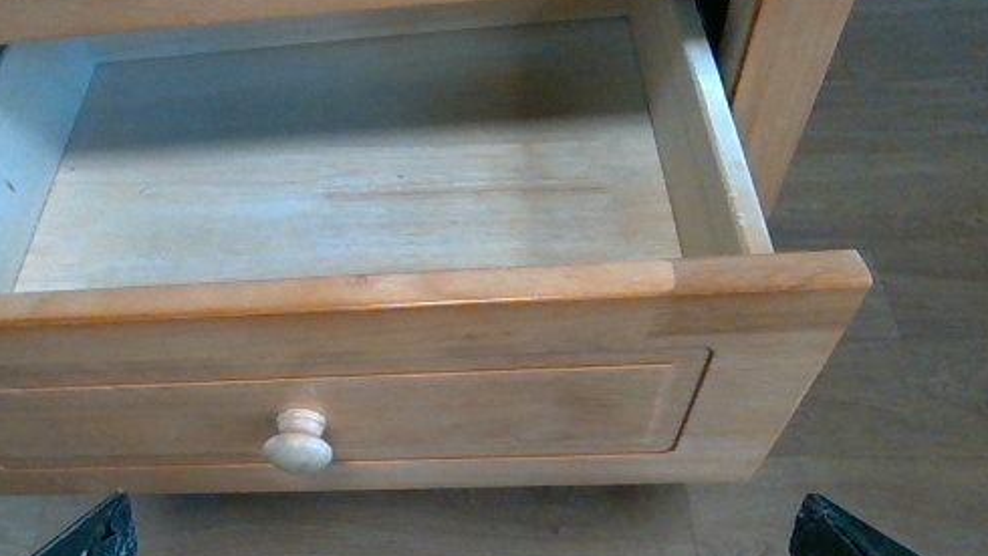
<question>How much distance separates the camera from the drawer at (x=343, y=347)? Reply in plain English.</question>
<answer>10.4 in or so.</answer>
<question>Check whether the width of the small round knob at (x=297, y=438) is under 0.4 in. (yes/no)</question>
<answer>no</answer>
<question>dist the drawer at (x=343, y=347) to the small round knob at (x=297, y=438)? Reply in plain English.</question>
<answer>Roughly 2.1 in in a straight line.</answer>
